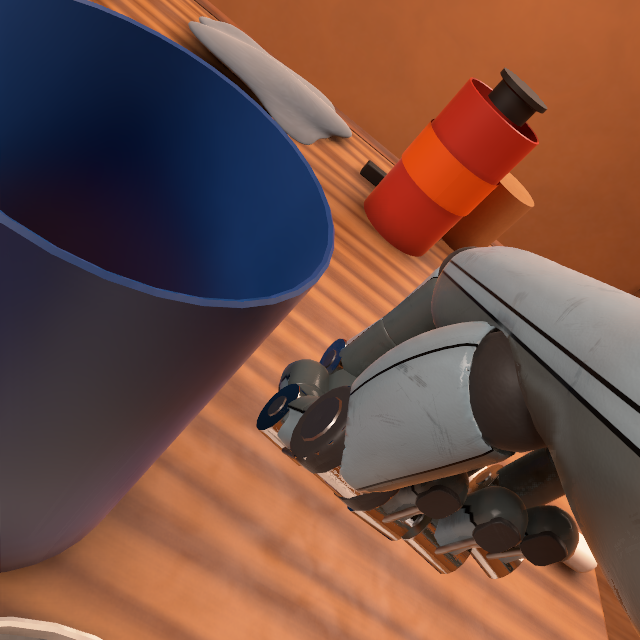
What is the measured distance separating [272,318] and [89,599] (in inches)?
8.71

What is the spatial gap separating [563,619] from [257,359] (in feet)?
1.248

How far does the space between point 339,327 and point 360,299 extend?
0.240ft

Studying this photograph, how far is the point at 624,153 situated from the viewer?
2537 mm

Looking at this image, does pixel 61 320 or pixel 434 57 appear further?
pixel 434 57

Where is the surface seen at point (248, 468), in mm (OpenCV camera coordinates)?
(-54, 112, 406)

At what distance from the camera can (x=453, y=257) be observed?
0.150 m

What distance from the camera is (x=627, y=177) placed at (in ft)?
8.511

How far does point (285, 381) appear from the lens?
0.599ft

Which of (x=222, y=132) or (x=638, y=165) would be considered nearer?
(x=222, y=132)

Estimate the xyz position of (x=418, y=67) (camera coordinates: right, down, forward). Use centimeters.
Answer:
(46.0, -117.9, 251.8)

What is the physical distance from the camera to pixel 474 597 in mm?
461

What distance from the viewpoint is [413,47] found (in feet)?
8.121

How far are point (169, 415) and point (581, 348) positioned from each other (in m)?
0.155

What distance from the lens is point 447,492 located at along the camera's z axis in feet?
0.444

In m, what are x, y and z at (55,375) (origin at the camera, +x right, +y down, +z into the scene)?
(-0.078, 0.016, 0.159)

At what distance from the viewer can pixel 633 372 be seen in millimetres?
71

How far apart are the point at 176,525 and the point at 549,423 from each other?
0.315m

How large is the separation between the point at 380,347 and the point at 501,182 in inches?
29.61

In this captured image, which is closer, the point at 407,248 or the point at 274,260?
the point at 274,260

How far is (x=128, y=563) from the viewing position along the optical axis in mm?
317

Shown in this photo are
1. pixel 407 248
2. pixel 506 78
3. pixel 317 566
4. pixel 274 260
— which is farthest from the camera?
pixel 407 248

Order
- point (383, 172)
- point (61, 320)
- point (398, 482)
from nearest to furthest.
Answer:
point (398, 482) < point (61, 320) < point (383, 172)
